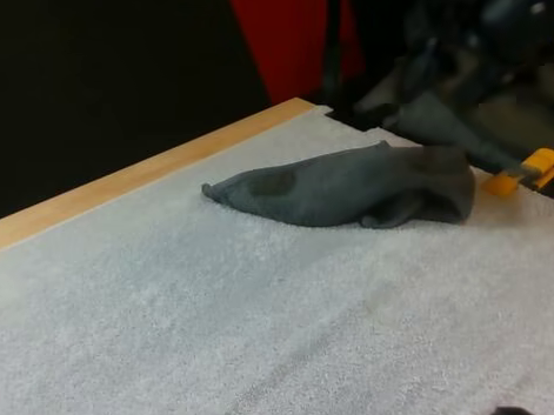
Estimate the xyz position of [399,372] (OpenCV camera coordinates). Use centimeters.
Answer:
(7.6, 10.2, 44.2)

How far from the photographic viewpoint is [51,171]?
691 millimetres

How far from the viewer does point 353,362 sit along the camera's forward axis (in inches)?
17.68

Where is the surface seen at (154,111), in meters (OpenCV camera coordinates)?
(-0.126, -0.099, 0.746)

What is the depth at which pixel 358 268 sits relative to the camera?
1.727 ft

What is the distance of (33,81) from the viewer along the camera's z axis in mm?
646

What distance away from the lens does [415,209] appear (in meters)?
0.576

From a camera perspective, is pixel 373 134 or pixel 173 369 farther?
pixel 373 134

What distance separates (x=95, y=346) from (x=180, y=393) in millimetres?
69

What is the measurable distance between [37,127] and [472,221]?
397 millimetres

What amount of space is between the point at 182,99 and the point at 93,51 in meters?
0.119

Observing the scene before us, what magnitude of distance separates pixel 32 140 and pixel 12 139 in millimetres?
19

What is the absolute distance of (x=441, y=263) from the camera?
530 mm

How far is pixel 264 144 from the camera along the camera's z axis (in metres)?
0.690

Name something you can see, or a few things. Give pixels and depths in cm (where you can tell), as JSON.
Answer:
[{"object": "crumpled towel", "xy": [359, 186], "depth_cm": 57.0}, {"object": "orange clip", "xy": [526, 169]}]

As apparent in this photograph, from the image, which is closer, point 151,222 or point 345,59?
point 151,222

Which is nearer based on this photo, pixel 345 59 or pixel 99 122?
pixel 99 122

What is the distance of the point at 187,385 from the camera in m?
0.435
